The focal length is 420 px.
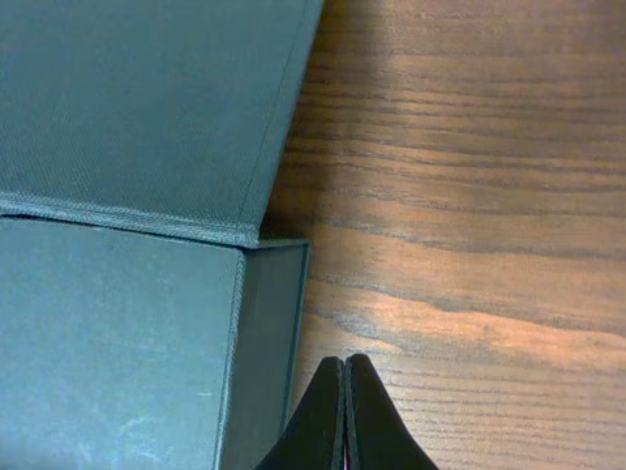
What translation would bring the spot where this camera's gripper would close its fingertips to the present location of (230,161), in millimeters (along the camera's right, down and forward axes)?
(-30, -56, 30)

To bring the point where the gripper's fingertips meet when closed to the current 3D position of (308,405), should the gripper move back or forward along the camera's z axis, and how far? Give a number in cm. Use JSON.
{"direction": "back", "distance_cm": 2.2}

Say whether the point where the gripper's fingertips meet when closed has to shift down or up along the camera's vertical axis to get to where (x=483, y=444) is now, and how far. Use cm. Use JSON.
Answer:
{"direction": "down", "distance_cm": 5.6}

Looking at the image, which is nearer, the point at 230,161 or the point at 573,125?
the point at 230,161

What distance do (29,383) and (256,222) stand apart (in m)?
0.177

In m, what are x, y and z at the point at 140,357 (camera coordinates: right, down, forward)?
(-0.081, 0.058, 0.205)

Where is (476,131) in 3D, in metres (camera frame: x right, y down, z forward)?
(0.070, -0.045, 0.177)

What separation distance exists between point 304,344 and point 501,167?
0.379 ft

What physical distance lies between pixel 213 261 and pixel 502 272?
128 mm

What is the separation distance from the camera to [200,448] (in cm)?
19.9

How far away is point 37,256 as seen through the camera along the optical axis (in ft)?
0.699

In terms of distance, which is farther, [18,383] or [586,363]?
[18,383]

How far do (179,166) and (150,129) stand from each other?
0.018m

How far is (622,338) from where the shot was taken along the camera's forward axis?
0.168m

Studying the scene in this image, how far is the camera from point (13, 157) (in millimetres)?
129

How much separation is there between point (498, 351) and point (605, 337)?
0.145 feet

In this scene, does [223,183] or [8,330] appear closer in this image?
[223,183]

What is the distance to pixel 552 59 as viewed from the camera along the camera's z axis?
171mm

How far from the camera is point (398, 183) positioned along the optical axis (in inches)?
7.22

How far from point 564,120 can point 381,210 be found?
0.086 m

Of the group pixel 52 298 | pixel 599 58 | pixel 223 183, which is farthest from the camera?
pixel 52 298

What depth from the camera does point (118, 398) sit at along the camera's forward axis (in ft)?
0.678

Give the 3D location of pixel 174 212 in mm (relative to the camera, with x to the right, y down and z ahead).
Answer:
(-37, -6, 116)

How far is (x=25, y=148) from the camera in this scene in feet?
0.429

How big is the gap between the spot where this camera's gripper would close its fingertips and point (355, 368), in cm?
1.7

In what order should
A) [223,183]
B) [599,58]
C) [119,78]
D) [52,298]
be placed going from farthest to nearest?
[52,298] → [599,58] → [119,78] → [223,183]

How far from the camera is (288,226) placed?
19.2 cm
